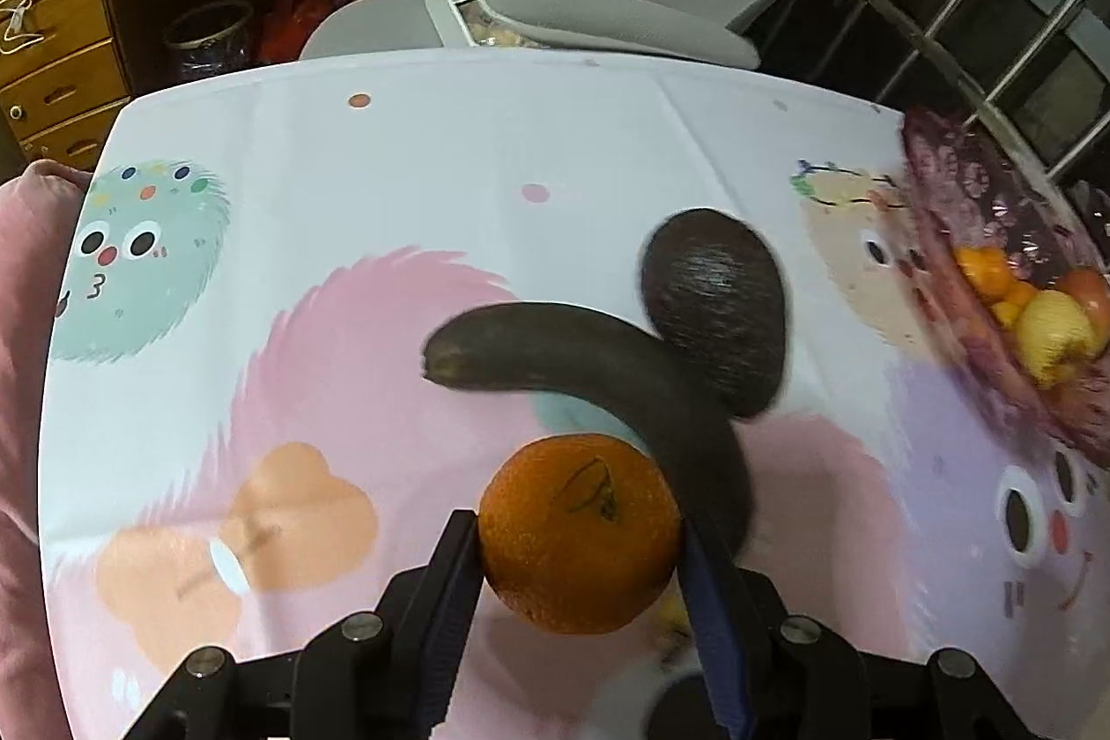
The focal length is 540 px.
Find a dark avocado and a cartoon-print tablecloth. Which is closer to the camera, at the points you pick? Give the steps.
Dark avocado: pixel (713, 303), depth ≈ 18.1 cm
Cartoon-print tablecloth: pixel (400, 188), depth ≈ 22.6 cm
Depths: 18.1 < 22.6
Closer to the camera: dark avocado
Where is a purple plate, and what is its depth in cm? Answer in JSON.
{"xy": [1008, 285], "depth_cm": 28.7}
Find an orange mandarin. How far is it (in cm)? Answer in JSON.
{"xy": [580, 532], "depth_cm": 9.7}
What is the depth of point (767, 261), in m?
0.190
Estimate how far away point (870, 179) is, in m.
0.339
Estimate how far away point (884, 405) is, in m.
0.246
